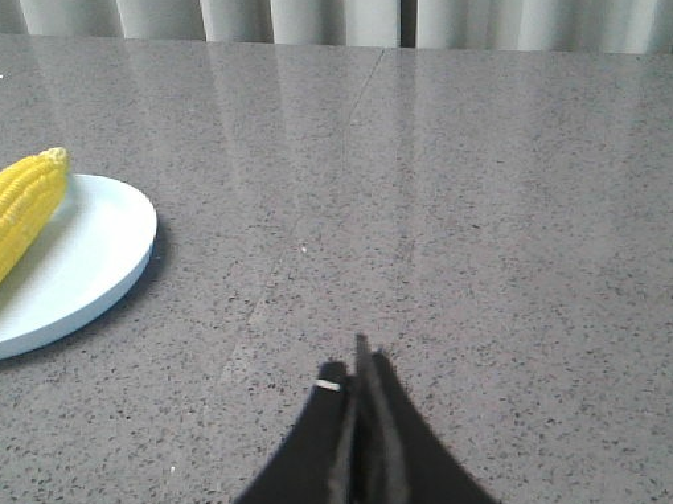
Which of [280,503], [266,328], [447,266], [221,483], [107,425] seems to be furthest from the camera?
[447,266]

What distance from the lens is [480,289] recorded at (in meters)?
0.387

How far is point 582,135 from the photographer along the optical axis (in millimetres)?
542

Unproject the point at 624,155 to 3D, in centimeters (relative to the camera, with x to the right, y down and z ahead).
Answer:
(22.7, -7.6, 51.1)

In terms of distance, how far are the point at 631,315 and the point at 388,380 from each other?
302mm

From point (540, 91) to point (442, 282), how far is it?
31.4cm

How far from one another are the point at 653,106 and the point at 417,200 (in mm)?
268

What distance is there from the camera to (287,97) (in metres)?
0.640

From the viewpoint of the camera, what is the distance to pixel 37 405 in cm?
33.2

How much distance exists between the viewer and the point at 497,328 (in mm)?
359

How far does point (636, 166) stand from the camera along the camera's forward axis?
0.496 m

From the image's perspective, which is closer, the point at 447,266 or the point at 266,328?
the point at 266,328

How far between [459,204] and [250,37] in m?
0.455

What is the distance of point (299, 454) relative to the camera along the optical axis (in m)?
0.083

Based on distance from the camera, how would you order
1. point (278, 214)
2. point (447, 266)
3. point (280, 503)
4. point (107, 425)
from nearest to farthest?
point (280, 503)
point (107, 425)
point (447, 266)
point (278, 214)

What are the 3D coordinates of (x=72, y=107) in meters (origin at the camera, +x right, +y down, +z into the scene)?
(-0.258, -0.141, 0.640)

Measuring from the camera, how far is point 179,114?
2.022 ft

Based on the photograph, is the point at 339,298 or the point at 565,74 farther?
the point at 565,74

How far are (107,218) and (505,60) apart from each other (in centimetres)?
45.5

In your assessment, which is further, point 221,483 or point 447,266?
point 447,266

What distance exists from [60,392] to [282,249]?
157mm

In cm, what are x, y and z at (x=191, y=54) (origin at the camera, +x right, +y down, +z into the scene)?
(-16.8, -22.8, 75.2)

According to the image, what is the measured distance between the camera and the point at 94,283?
403 millimetres
